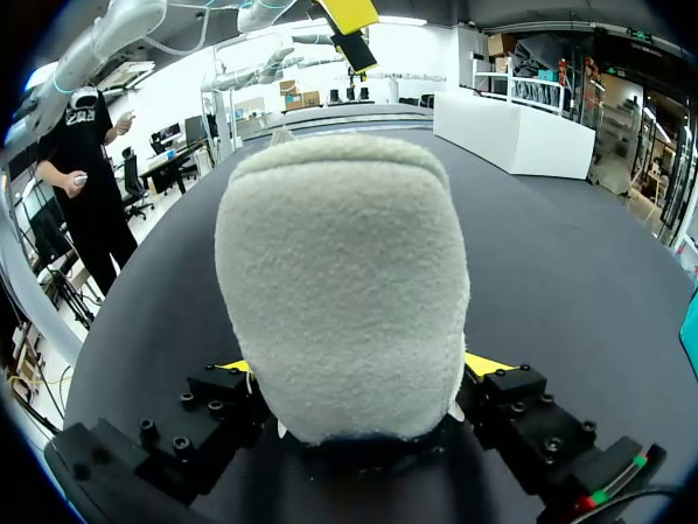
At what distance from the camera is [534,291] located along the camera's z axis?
16.2 cm

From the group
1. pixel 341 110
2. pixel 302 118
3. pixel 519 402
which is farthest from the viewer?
pixel 341 110

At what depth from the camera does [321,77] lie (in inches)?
127.54

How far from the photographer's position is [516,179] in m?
0.35

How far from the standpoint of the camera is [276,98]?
3.44 metres

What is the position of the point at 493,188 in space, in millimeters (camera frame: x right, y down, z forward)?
(221, -116, 321)

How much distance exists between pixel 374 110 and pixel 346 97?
99.03 inches

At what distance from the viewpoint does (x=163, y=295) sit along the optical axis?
202 millimetres

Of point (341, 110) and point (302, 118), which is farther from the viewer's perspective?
point (341, 110)

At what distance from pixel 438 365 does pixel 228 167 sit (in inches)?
27.16

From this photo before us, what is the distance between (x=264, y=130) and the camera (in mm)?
1195

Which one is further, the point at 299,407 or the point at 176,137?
the point at 176,137

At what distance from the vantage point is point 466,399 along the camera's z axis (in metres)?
0.08

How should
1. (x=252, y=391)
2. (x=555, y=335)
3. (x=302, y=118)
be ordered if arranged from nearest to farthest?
1. (x=252, y=391)
2. (x=555, y=335)
3. (x=302, y=118)

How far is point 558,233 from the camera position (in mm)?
220

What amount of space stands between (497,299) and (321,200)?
171mm

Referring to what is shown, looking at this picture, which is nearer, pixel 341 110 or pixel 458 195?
pixel 458 195

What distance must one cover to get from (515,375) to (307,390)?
2.73 inches

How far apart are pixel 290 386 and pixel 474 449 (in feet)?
0.34

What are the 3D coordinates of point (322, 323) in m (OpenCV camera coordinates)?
(-0.006, 0.014, 0.055)

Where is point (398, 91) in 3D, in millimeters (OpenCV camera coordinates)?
(728, -2716, 3157)

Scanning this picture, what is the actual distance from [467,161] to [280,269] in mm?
498

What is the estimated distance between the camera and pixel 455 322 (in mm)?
59
